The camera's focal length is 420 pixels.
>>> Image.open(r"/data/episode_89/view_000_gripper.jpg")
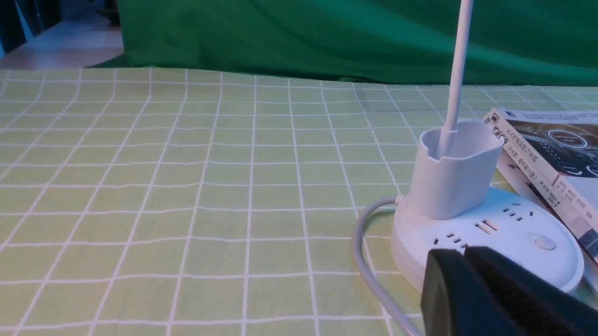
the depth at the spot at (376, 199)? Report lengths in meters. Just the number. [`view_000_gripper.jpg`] 0.406
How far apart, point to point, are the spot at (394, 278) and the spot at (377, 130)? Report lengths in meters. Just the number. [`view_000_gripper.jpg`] 0.239
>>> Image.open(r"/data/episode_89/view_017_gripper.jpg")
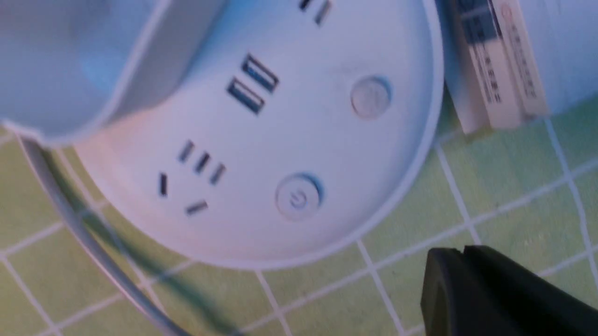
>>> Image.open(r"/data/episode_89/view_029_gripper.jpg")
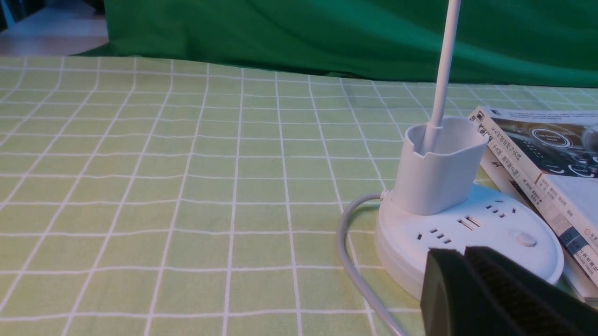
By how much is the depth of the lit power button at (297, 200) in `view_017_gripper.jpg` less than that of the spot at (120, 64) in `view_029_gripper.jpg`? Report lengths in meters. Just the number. 0.457
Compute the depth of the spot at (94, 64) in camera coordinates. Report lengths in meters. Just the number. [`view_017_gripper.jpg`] 0.136
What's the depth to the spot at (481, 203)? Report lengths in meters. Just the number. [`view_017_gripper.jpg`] 0.183
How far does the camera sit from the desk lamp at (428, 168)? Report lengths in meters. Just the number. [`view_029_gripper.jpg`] 0.309
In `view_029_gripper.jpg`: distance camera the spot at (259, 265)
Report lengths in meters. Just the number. 0.321
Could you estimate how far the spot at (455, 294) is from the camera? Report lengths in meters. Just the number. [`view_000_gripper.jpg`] 0.094
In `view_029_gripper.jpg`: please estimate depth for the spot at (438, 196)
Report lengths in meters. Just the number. 0.323
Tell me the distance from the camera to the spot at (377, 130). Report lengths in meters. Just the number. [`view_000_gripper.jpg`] 0.518
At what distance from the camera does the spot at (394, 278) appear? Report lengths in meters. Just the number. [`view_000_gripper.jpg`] 0.320
